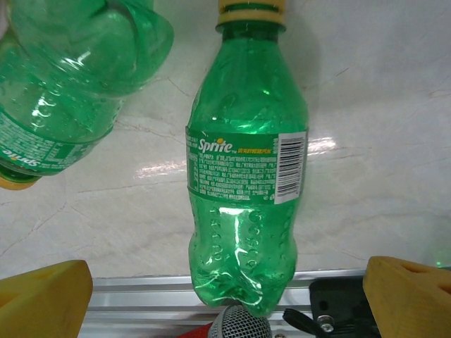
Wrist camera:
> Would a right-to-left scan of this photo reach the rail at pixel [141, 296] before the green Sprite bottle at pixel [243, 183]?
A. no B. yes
A
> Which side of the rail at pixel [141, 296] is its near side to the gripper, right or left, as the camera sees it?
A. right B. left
A
